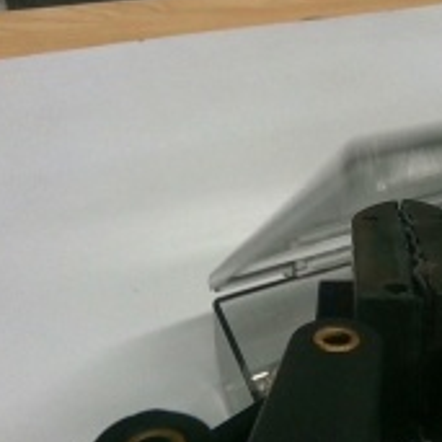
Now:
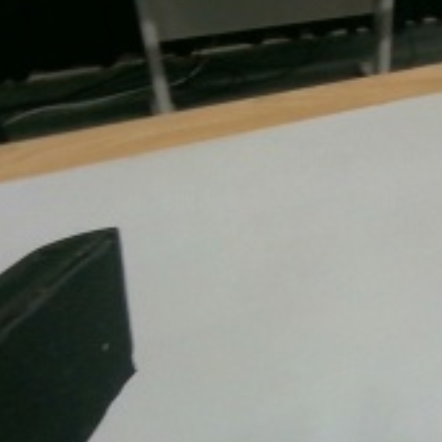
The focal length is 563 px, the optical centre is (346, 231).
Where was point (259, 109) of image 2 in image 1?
out of view
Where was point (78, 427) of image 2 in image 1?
on the gripper
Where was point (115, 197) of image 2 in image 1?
out of view
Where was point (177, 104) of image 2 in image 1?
out of view
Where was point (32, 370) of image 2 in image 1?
on the gripper
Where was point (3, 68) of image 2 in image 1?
out of view
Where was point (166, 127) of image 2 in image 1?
out of view
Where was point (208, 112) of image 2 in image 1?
out of view
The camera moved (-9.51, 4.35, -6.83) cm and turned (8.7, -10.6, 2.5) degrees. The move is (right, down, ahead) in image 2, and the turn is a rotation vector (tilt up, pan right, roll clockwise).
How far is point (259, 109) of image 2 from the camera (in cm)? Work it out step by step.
Match in image 1: out of view, so can't triangulate
Estimated depth ≈ 49.8 cm
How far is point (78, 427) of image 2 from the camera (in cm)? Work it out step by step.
Match in image 1: it moves with the camera, so can't triangulate
Estimated depth ≈ 7.4 cm
